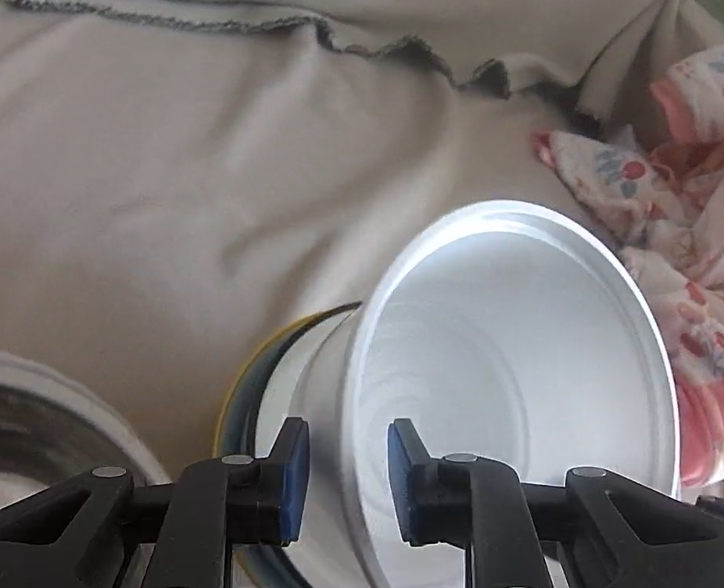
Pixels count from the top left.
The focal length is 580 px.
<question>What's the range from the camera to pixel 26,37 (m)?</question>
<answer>0.349 m.</answer>
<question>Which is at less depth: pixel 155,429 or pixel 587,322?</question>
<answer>Pixel 587,322.</answer>
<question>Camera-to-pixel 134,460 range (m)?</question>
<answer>0.201 m.</answer>
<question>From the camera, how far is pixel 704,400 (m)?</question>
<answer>0.423 m.</answer>
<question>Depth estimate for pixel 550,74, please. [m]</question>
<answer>0.613 m.</answer>
